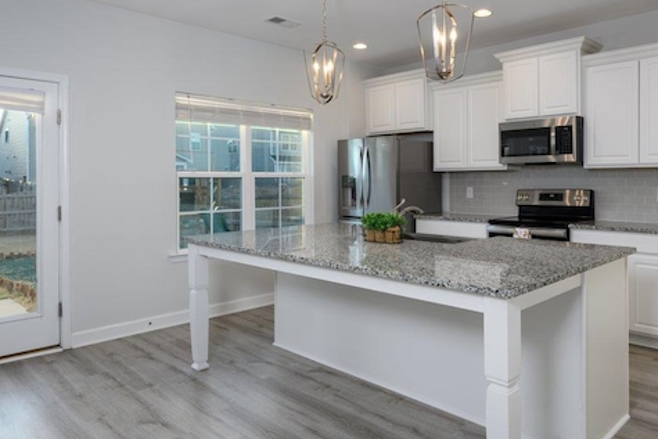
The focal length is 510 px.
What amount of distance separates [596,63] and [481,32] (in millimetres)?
1057

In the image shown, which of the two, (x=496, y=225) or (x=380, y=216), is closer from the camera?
(x=380, y=216)

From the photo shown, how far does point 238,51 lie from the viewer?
15.5 ft

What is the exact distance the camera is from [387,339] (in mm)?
2910

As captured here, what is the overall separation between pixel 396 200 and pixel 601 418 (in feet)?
9.61

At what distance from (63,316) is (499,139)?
12.5 ft

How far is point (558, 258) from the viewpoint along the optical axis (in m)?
2.23

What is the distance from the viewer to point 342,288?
3164 mm

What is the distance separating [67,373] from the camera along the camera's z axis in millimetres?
3298

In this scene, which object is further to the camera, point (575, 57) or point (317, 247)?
point (575, 57)

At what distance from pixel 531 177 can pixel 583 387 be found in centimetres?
295

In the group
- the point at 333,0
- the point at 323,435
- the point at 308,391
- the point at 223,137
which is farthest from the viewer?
the point at 223,137

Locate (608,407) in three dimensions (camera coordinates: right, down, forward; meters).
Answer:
(1.29, 0.87, 2.35)

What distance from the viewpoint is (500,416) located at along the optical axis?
1709 mm

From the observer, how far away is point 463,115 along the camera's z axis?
4.93 metres

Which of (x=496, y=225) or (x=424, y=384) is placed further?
(x=496, y=225)

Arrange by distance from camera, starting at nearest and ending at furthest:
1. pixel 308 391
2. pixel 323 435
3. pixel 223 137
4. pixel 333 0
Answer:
1. pixel 323 435
2. pixel 308 391
3. pixel 333 0
4. pixel 223 137

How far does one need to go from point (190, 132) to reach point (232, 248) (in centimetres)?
199

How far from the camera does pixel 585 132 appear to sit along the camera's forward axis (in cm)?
406

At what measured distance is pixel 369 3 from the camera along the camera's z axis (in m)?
3.81

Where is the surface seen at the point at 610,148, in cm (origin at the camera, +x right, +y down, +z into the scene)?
(219, -55, 392)

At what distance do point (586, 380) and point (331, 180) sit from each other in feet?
12.2

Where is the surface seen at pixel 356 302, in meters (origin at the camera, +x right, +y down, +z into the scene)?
(0.17, 0.49, 3.07)
